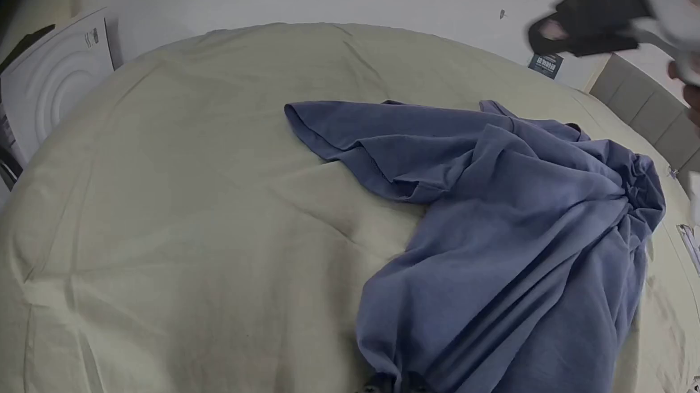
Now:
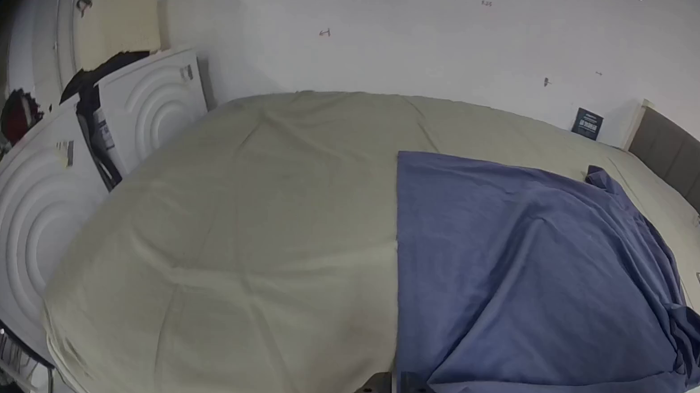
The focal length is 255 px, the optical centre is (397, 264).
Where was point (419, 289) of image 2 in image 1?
[316, 268]
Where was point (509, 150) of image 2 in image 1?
[461, 71]
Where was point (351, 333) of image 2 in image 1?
[194, 375]
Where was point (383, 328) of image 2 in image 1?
[248, 362]
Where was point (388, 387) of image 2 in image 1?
on the gripper
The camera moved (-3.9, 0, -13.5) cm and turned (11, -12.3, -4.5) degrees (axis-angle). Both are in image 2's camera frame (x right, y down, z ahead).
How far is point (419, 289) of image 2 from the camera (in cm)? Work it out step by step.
In image 1: (316, 268)
Lens distortion: small
Corrected for the turn = (316, 268) rotated by (-11, 12.3, 4.5) degrees = (370, 312)
Shift in x = 370 - 419 = -49 px
Pixels from centre = 370 - 397 = -27 px
Depth = (focal length * move right - pixels from centre * move ahead) / shift = (255 * (-3.9) - (-27) * (-13.5)) / (-49) = (-994.5 - 364.5) / (-49) = -1359 / (-49) = 27.7 cm
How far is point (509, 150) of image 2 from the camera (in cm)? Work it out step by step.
In image 1: (461, 71)
Lens distortion: too large to triangulate
Estimated depth ≈ 55.3 cm
